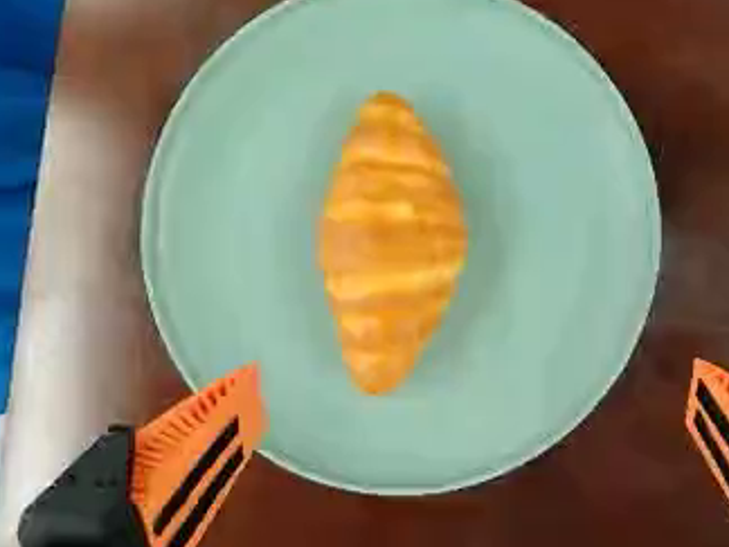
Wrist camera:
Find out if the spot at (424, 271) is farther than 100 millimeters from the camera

Yes.

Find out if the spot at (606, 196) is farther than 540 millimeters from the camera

No.

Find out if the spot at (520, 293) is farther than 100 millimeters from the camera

Yes.

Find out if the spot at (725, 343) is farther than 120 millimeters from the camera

Yes.

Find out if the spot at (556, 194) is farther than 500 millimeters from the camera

No.

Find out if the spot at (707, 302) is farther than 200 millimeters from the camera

Yes.

